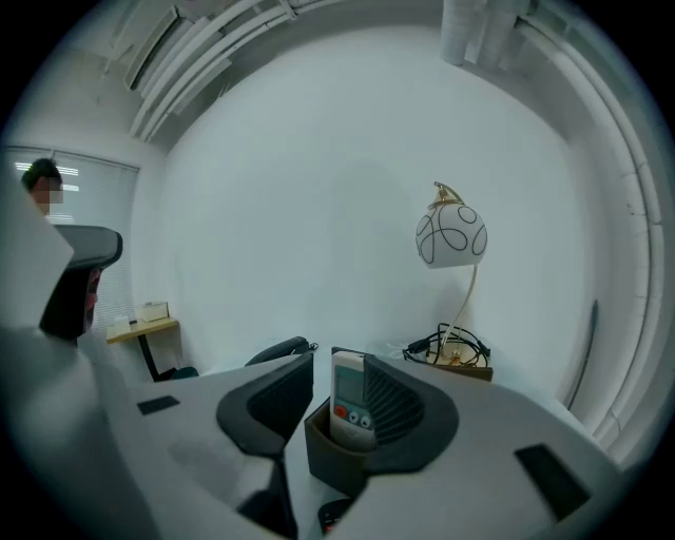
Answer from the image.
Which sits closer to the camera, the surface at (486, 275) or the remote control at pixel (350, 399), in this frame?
The remote control at pixel (350, 399).

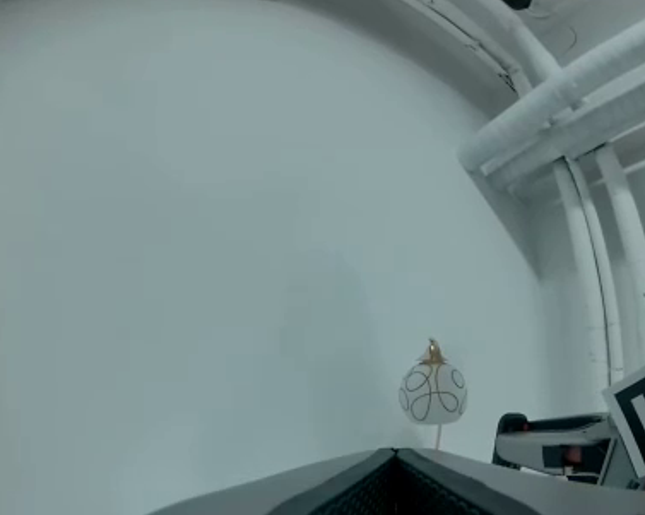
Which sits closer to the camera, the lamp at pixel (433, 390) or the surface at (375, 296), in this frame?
The lamp at pixel (433, 390).

